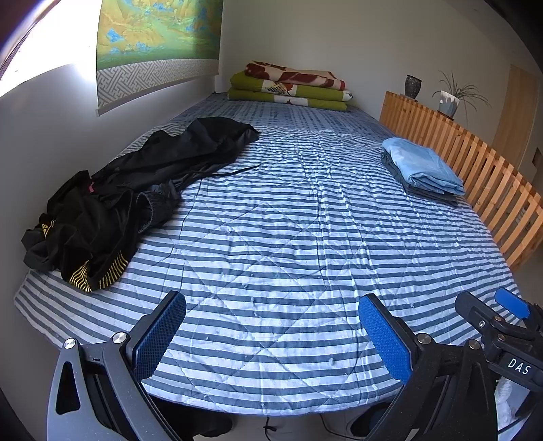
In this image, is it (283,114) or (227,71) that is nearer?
(283,114)

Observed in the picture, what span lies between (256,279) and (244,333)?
0.089 m

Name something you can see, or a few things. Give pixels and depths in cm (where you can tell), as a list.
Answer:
- wooden slatted rail (475, 169)
- striped bed (289, 238): 38.5 cm

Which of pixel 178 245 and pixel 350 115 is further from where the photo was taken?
pixel 350 115

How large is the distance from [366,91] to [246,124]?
1.605 m

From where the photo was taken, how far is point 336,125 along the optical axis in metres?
1.013

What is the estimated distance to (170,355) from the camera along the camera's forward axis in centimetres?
21.9

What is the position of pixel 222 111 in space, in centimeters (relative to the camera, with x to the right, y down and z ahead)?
(-29.1, -69.0, 104.0)

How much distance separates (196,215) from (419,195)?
2.100 feet

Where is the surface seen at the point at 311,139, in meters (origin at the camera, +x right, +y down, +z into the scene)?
(0.152, -0.365, 0.761)

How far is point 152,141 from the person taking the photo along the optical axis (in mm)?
532

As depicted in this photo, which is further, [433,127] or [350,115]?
[350,115]

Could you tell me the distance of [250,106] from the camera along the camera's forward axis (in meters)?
1.187

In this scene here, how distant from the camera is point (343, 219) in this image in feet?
1.425

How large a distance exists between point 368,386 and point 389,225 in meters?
0.351

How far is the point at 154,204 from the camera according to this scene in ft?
1.136

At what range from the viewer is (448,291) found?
12.10 inches

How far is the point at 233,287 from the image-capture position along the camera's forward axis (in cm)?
30.7
